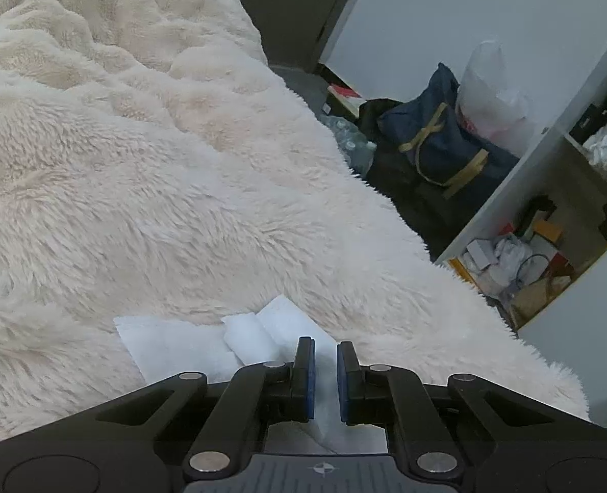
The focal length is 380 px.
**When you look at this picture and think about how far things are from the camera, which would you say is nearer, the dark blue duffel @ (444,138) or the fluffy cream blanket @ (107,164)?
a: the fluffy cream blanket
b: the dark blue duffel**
a

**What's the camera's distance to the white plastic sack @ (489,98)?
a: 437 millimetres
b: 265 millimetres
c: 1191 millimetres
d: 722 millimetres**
c

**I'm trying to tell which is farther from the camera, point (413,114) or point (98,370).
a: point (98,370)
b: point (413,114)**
b

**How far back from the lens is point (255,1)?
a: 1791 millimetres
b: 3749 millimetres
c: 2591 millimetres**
a

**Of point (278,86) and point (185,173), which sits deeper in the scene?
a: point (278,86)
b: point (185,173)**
a

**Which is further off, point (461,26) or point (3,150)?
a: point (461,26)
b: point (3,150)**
a

